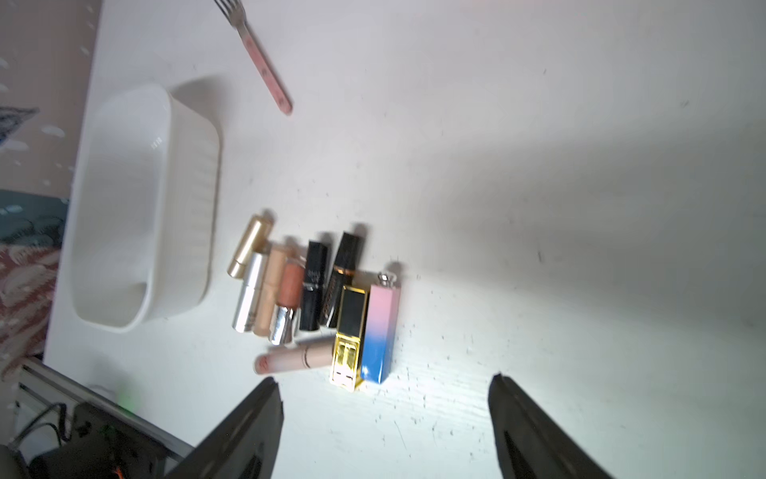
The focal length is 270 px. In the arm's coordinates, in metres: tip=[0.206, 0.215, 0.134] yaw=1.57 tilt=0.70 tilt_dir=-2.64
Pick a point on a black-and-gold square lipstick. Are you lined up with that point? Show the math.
Black-and-gold square lipstick: pixel (347, 356)
Spot straight below the gripper: (447, 329)
Offset right in the image ≈ -0.077 m
Offset up in the image ≈ -0.023 m
Image right, in the arm's axes = (cos(yaw), sin(yaw)) = (cos(1.57), sin(1.57)) = (0.001, 1.000)
Image up, in the arm's axes = (-sin(yaw), cos(yaw)) = (-1.000, 0.001)
Move = offset right * image right + offset up * image up = -0.077 * (0.001, 1.000) + (-0.023) * (-1.000, 0.001) = (0.023, -0.077) m
Target = tip + move = (0.206, 0.215) + (0.023, -0.077) = (0.229, 0.138) m
Length of the move = sqrt(0.023^2 + (-0.077)^2) = 0.080 m
Lined up (within 0.02 m)? 0.080 >= 0.02, so no
